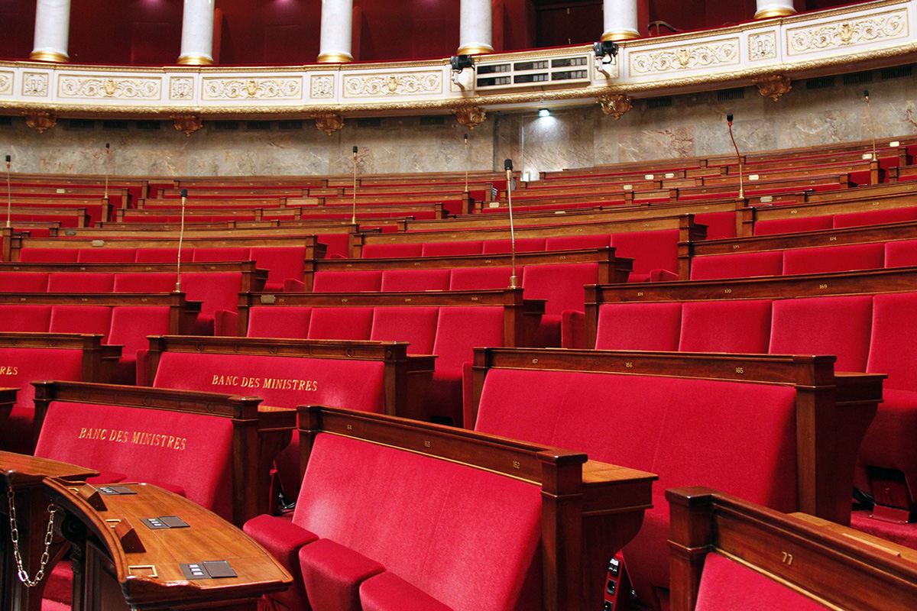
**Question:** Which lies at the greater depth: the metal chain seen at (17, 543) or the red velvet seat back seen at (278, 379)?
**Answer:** The red velvet seat back

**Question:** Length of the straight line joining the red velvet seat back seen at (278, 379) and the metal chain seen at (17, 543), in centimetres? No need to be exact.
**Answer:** About 134 cm

